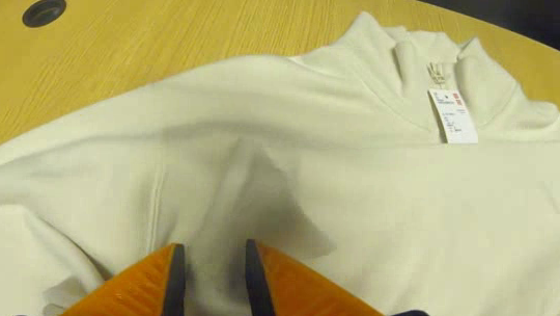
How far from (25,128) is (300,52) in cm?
25.0

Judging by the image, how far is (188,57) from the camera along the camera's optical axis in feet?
0.86

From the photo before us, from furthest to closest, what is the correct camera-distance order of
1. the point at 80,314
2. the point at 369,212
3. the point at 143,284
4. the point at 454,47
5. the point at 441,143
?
the point at 454,47
the point at 441,143
the point at 369,212
the point at 143,284
the point at 80,314

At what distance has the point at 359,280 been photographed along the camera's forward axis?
0.631ft

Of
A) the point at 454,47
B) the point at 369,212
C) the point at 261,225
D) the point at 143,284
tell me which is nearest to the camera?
the point at 143,284

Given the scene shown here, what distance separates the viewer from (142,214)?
0.18 m

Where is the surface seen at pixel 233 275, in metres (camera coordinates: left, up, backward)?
(0.021, -0.072, -0.166)

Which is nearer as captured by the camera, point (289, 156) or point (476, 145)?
point (289, 156)

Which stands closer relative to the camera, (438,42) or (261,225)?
(261,225)

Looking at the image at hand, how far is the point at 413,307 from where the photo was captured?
18.4 cm

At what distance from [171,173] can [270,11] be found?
214 millimetres

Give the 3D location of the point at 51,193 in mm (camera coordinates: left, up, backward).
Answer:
(135, -31, -166)

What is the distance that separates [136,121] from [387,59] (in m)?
0.22

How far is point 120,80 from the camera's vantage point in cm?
24.3

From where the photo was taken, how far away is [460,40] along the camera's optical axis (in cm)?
32.6

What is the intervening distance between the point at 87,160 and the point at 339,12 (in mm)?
288

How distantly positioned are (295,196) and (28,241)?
17.4cm

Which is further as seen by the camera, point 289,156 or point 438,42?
point 438,42

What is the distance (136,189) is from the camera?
7.20 inches

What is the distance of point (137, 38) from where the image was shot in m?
0.27

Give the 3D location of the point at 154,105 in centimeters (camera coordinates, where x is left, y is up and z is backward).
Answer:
(9.0, 4.1, -22.3)

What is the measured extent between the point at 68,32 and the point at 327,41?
26.0cm

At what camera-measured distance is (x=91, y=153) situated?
0.19m
